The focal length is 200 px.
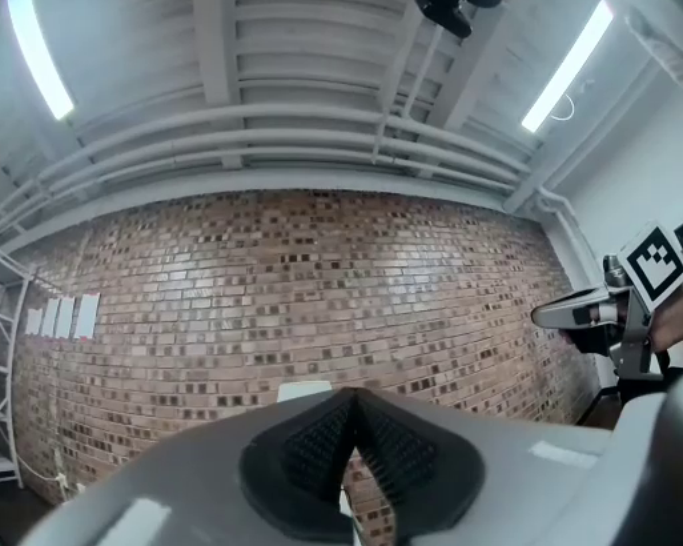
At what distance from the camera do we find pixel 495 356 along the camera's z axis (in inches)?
41.48

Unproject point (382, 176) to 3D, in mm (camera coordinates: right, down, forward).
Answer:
(356, -860, 1681)

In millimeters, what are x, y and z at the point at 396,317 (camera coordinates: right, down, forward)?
(306, 250, 1081)

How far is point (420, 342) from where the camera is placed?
3.378ft

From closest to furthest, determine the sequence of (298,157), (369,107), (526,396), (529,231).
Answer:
(526,396)
(369,107)
(298,157)
(529,231)

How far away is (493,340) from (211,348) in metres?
1.694

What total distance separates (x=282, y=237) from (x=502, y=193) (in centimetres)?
260.8

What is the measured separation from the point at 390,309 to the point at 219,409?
101.8 centimetres

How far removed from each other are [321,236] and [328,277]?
11.61 inches

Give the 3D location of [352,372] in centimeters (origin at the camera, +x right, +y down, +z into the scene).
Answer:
(4.9, 48.5, 90.9)

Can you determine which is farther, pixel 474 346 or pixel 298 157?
pixel 298 157

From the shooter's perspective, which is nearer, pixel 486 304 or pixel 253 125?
pixel 486 304

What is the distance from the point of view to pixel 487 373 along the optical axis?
99.0 cm

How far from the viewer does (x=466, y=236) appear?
152.7 centimetres

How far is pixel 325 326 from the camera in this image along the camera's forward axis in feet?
3.275

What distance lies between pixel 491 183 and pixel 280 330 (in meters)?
2.340

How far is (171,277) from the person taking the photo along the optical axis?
98.3 centimetres

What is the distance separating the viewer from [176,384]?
0.739m

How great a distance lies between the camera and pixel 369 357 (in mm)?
956

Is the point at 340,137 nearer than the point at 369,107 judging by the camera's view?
Yes

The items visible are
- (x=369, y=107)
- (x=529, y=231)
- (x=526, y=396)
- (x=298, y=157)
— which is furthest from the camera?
(x=529, y=231)

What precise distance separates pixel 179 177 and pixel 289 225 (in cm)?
112.8

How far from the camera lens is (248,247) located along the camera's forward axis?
1.153 m
